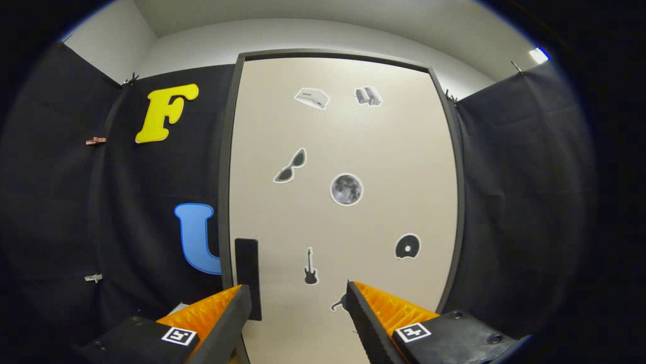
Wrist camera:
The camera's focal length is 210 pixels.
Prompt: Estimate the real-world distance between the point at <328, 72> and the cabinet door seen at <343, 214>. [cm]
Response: Approximately 25.6 centimeters.

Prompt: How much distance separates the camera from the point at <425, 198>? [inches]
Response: Approximately 11.1 inches.

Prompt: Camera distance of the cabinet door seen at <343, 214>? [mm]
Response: Approximately 272 millimeters.

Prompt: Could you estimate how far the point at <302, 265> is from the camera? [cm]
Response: Approximately 26.0 centimeters.

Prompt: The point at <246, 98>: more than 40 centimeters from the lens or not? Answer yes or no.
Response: No.

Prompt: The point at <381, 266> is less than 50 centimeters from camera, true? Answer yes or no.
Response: Yes.

